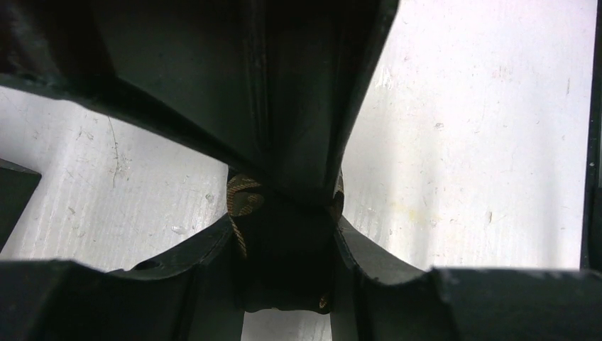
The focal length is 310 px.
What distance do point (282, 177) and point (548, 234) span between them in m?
0.17

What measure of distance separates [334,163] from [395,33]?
0.12 metres

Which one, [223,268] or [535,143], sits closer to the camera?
[223,268]

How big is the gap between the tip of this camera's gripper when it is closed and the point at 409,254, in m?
0.07

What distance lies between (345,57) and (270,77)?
0.02 metres

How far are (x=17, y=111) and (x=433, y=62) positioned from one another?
0.22 metres

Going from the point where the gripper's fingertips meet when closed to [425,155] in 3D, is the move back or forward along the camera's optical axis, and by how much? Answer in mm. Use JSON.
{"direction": "forward", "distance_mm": 19}

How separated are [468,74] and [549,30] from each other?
64 mm

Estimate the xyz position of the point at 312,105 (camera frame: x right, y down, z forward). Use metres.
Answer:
(0.003, -0.017, 0.074)

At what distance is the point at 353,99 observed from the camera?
0.234ft

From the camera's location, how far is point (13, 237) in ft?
0.46

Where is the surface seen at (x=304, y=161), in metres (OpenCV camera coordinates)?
(0.001, -0.004, 0.089)

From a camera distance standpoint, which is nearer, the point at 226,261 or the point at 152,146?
the point at 226,261

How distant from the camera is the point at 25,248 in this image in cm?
14.1

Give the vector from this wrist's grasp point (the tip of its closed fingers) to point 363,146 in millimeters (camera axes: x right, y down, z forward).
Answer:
(39, -32, 16)

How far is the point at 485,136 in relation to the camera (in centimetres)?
17.4

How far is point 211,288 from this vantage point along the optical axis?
0.08m

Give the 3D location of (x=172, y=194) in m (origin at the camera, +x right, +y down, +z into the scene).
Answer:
(-0.063, 0.010, 0.152)

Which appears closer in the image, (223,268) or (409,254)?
(223,268)

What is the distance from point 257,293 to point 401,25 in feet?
0.54

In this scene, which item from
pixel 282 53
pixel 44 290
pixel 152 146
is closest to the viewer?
pixel 44 290

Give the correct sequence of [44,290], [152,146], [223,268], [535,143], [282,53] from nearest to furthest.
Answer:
[44,290]
[282,53]
[223,268]
[152,146]
[535,143]

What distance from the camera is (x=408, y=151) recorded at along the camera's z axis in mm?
168

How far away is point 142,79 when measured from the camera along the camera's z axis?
0.06 meters

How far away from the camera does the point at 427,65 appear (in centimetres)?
17.6

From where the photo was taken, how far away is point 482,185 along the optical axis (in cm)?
17.0

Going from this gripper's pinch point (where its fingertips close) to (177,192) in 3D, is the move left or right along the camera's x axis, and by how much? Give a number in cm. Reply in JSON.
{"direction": "left", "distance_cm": 5.5}
